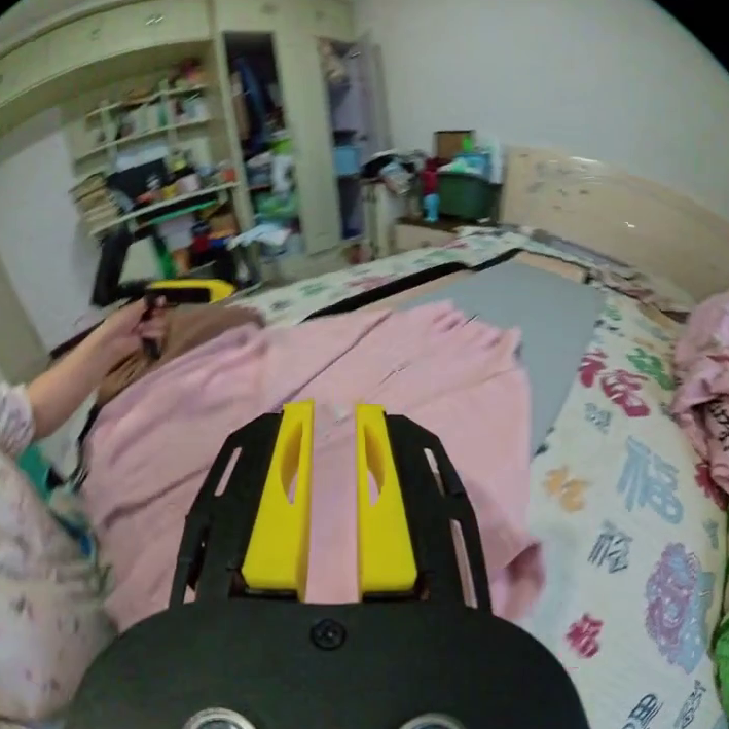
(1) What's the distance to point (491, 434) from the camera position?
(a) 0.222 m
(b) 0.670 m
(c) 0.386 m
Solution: c
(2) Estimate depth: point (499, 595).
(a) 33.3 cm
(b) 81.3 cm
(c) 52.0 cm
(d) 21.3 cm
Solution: d
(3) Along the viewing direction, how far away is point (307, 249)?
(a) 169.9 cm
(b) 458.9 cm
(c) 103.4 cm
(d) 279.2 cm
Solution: d
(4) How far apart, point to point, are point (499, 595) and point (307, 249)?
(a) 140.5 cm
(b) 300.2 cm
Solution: b
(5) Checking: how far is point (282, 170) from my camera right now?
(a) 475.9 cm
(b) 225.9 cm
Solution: b
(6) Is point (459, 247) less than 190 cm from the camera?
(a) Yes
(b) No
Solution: a
